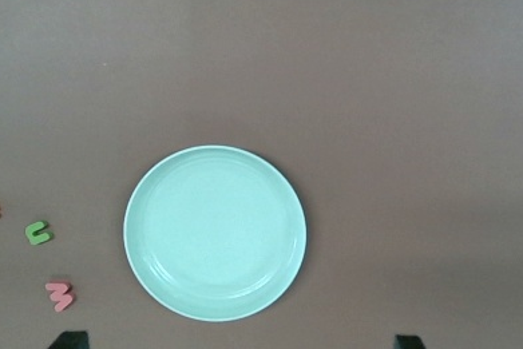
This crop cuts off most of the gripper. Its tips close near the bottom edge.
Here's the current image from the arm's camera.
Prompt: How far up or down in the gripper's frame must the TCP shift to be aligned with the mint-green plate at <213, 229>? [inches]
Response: down: 2.7

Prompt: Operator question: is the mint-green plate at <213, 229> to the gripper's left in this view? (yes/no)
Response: Yes

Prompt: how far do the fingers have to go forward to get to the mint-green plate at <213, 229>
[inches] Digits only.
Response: 16.3

